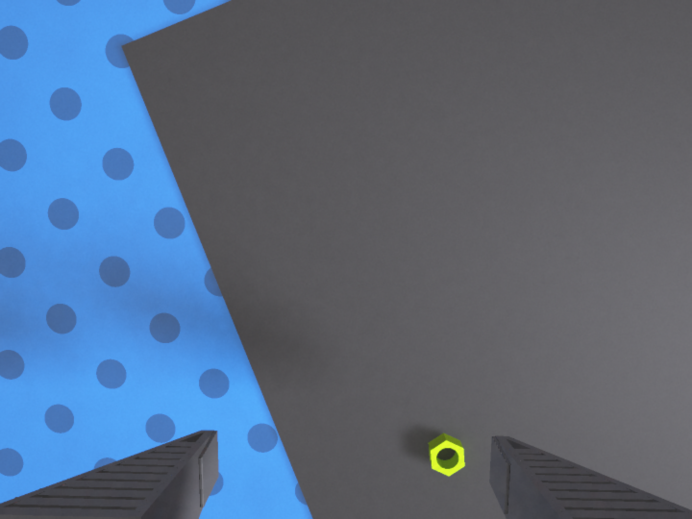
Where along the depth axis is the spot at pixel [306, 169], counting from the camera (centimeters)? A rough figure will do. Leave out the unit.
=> 19
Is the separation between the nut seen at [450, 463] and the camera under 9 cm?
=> no
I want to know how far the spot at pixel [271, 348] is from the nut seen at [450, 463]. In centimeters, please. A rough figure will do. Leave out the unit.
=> 9
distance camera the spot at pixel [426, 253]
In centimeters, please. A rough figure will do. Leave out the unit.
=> 19
